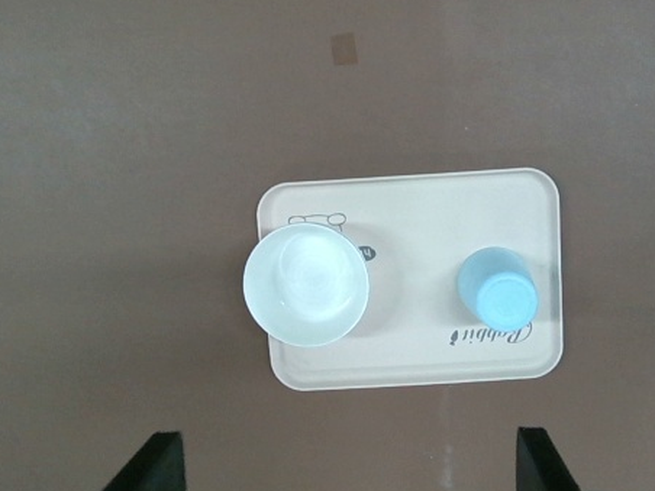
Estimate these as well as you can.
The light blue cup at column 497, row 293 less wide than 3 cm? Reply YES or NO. NO.
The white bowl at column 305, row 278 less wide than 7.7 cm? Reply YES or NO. NO.
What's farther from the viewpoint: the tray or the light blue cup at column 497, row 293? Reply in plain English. The tray sits farther back.
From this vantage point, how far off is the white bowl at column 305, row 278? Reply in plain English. It's 57.2 cm away.
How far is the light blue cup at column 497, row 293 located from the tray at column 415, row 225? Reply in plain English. Estimated: 12.2 cm.
